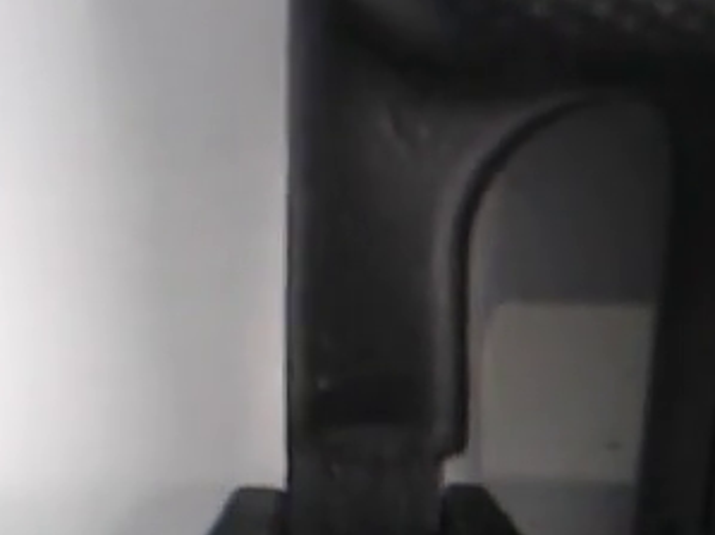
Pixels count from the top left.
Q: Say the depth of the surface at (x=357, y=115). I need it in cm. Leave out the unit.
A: 8.8
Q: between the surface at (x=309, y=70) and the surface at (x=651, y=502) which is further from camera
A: surface at (x=651, y=502)
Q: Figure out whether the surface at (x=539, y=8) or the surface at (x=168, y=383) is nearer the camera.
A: surface at (x=539, y=8)
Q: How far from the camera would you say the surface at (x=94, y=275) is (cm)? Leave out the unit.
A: 12.7
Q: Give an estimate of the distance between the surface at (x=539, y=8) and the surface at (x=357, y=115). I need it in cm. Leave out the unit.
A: 2.0
